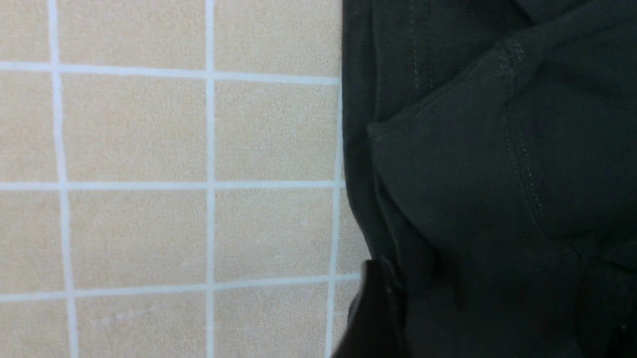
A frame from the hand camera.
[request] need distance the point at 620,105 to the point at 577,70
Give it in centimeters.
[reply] About 2.3 centimeters.
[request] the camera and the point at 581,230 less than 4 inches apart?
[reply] No.
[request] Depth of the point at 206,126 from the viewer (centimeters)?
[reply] About 15.7 centimeters.
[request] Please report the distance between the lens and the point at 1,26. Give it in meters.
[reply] About 0.137 meters.
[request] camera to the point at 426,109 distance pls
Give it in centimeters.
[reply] About 15.6 centimeters.
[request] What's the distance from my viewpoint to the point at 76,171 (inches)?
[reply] About 5.9 inches.
